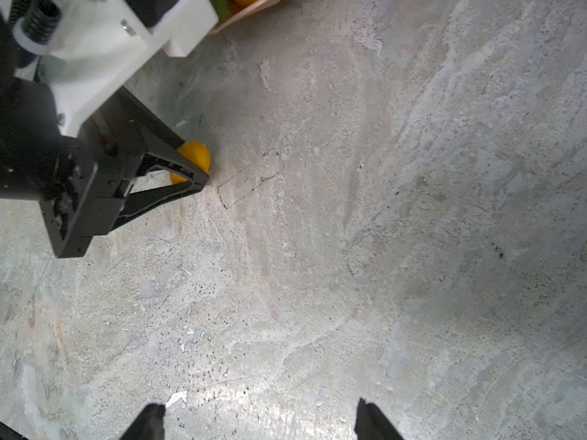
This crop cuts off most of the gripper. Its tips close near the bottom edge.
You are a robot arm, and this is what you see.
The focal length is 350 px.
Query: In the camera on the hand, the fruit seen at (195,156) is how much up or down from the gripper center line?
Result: The gripper-frame vertical offset from the gripper line to the fruit seen at (195,156) comes out to 1.6 cm up.
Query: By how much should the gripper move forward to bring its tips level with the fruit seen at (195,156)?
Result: Along the tool axis, the fruit seen at (195,156) sits beyond the tool tip by 18.9 cm.
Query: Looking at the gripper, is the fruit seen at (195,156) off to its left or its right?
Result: Measured against the claw, the fruit seen at (195,156) lies left.
